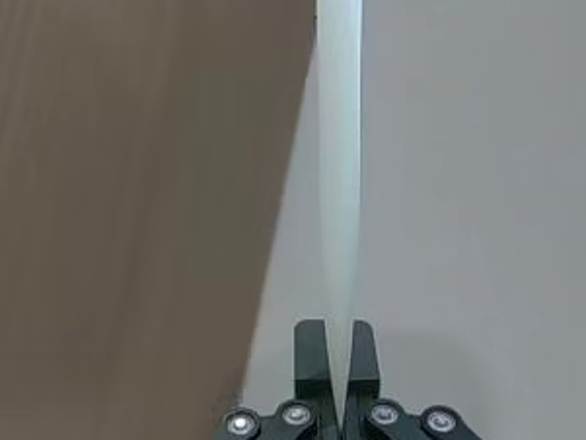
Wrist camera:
what is distance of the spot at 337,392 to the camera
Tell me briefly.
Looks like 16.0 centimetres.

From the camera, how far is the spot at 180,234? Tell me briefly.
About 67.7 centimetres.

I want to know how far the spot at 437,209 is from the camera. Answer in a sentence.
I'd say 66.5 centimetres.

Tell which is farther away: the spot at 201,273 or the spot at 160,226. Answer in a sentence.
I'd go with the spot at 201,273.

Can you tell how far the spot at 164,4 is from the camera? Tell me briefly.
55.6 centimetres from the camera.

